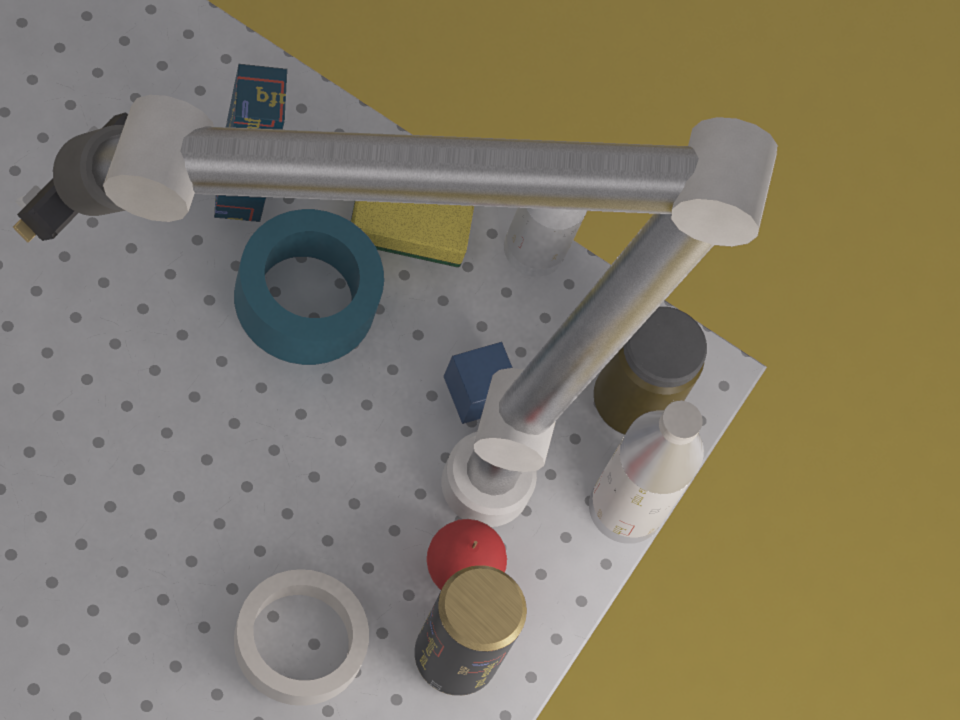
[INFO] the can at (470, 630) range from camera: 2.07m
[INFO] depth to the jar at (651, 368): 2.19m
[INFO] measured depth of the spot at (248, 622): 2.15m
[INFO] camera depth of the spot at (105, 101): 2.33m
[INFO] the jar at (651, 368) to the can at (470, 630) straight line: 0.26m
